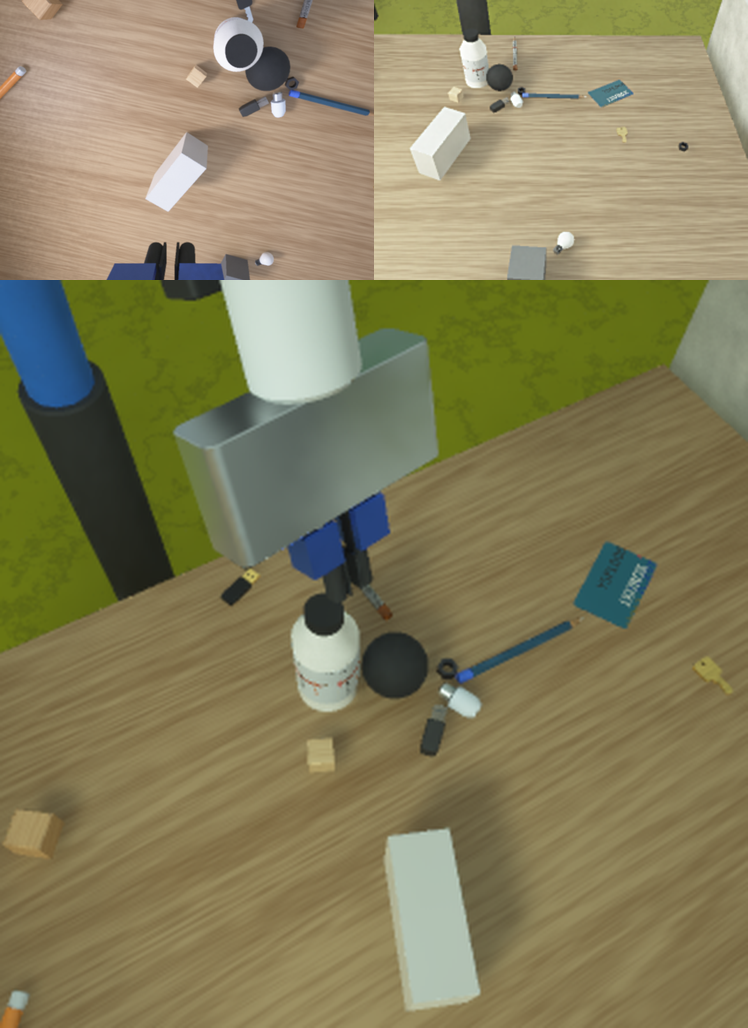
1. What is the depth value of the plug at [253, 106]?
Around 14.6 inches.
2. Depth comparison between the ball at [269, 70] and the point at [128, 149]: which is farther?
I'd go with the point at [128, 149].
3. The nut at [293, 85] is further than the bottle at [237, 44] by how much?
5.0 inches.
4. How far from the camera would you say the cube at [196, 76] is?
Roughly 13.8 inches from the viewpoint.
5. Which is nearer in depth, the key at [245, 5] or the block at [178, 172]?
The key is the nearer one.
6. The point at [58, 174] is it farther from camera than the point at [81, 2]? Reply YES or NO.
YES
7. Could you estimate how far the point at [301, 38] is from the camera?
Maybe 13.1 inches.
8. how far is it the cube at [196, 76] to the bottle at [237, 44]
Approximately 4.9 inches.
